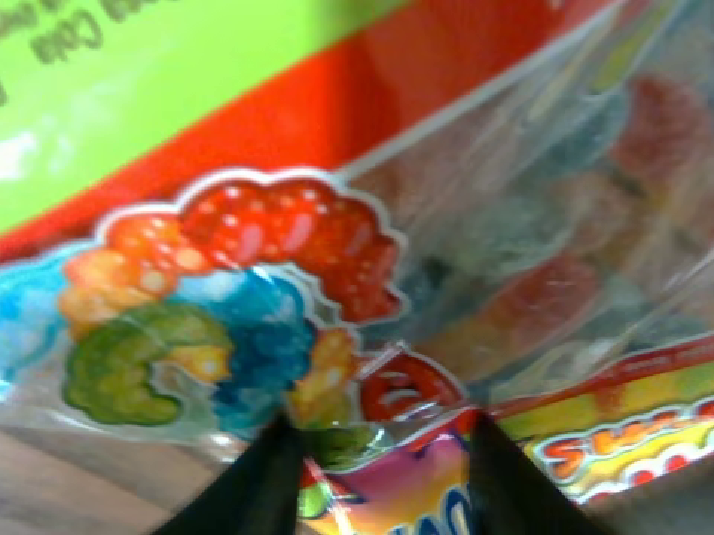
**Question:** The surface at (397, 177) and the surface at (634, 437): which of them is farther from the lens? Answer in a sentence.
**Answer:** The surface at (634, 437) is more distant.

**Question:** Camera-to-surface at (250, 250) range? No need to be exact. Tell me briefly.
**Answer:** 7 centimeters.

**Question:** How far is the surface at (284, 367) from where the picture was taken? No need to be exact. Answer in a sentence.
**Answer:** The depth is 8 centimeters.

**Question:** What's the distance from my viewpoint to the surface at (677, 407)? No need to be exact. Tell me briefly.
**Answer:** Around 10 centimeters.

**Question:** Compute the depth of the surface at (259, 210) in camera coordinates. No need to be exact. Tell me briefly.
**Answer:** About 7 centimeters.

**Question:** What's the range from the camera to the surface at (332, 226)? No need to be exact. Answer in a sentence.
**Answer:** It's roughly 7 centimeters from the lens.

